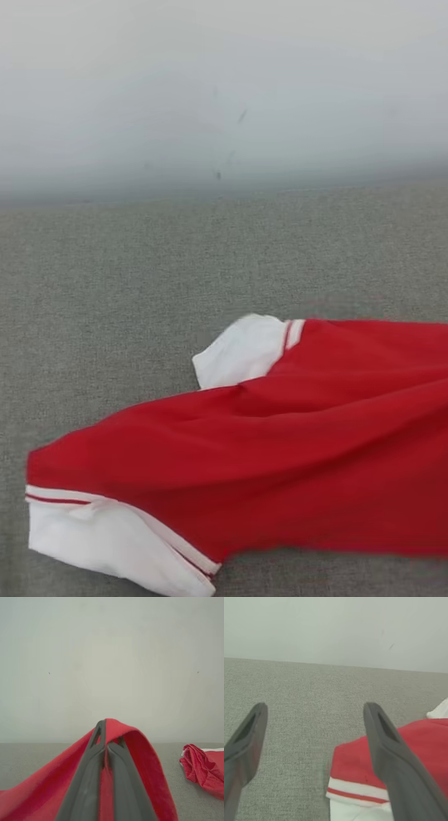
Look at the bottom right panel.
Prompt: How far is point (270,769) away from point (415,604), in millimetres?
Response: 552 mm

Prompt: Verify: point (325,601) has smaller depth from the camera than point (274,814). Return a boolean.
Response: False

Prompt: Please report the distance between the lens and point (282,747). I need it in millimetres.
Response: 243 mm

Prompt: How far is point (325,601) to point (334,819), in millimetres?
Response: 500 mm

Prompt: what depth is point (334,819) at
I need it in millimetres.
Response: 192 mm

